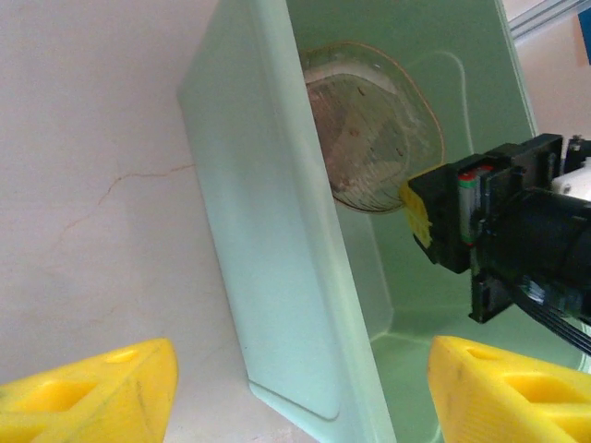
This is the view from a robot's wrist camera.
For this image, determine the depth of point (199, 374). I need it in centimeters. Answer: Approximately 30.5 cm.
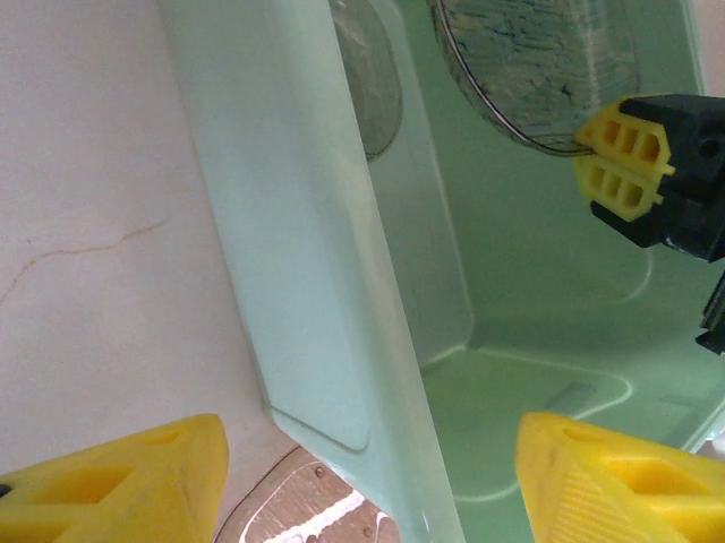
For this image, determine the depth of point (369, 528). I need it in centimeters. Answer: Approximately 32.2 cm.
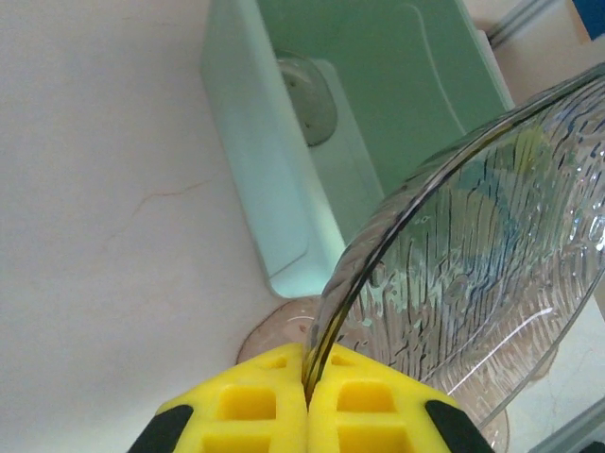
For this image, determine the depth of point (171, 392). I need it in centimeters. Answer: Approximately 33.7 cm.
